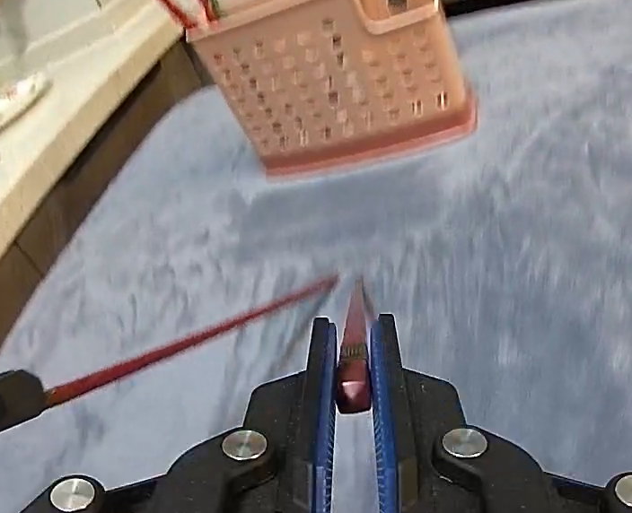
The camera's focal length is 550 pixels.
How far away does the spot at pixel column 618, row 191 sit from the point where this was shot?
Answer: Roughly 11.9 inches from the viewpoint.
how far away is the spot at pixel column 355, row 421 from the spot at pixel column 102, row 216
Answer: Around 15.5 inches.
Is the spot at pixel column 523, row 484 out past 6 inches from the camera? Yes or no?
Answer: no
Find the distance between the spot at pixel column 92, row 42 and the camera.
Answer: It's roughly 36.6 inches from the lens.
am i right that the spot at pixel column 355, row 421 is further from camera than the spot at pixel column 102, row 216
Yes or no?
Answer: no
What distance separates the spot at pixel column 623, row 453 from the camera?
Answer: Maybe 7.9 inches.
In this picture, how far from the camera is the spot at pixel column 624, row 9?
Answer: About 17.7 inches.
